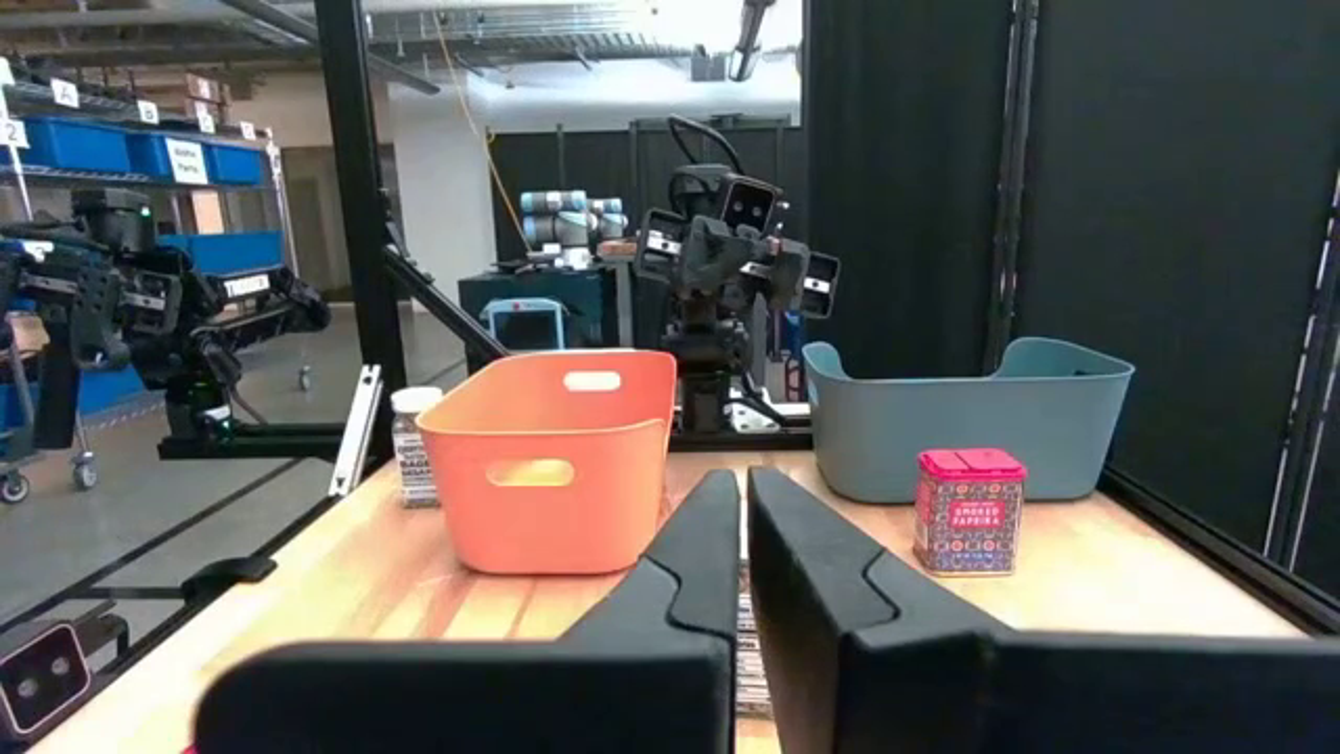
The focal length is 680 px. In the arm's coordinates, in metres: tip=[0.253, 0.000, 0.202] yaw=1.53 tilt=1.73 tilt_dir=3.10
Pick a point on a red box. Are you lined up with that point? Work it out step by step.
Red box: pixel (970, 491)
Spot straight below the gripper: below the picture
Gap right in the picture ≈ 0.191 m
Gap up in the picture ≈ 0.344 m
Picture right, in the arm's axes = (cos(yaw), sin(yaw)) = (cos(1.53), sin(1.53)) = (0.041, 0.999)
Picture up, in the arm's axes = (-sin(yaw), cos(yaw)) = (-0.999, 0.041)
Move = gap right × picture right + gap up × picture up = 0.191 × (0.041, 0.999) + 0.344 × (-0.999, 0.041) = (-0.336, 0.205) m
Goal = tip + move = (0.253, 0.000) + (-0.336, 0.205) = (-0.083, 0.205) m
Length of the move = √((-0.336)² + 0.205²) = 0.394 m
Lined up (within 0.02 m)? 0.394 ≥ 0.02, so no
